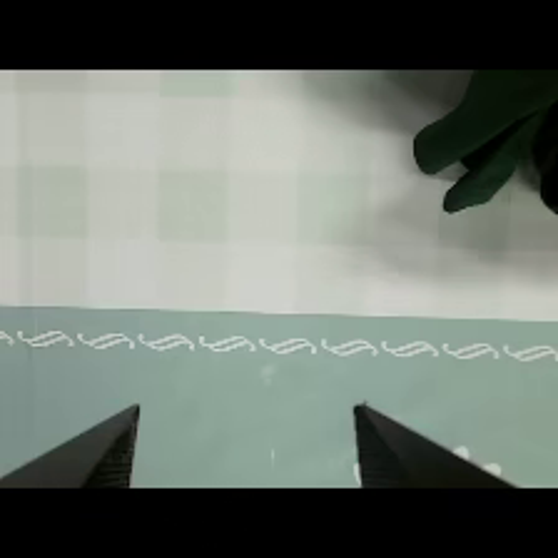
How far away does the surface at (531, 452) sit from the point where this was shot? [millimetres]
Answer: 345 millimetres
How far away does the surface at (46, 295) sit from the point where this was shot? [millimetres]
Answer: 344 millimetres
How far away does the surface at (190, 150) sit from the point where this was shot? [millimetres]
Answer: 337 millimetres
